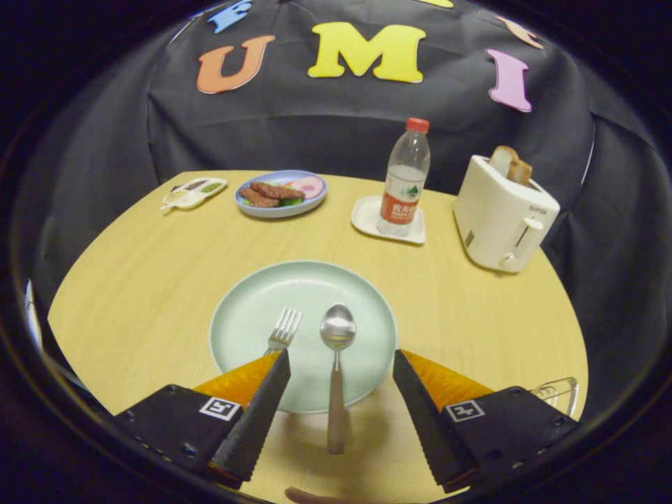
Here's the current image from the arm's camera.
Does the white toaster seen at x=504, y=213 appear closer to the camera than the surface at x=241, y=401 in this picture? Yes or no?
no

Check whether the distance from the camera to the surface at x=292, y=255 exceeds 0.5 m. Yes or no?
no

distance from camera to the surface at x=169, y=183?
61.8 cm

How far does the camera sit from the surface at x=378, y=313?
25.0 cm

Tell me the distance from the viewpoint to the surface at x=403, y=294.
29.3 cm

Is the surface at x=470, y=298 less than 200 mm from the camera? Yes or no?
no

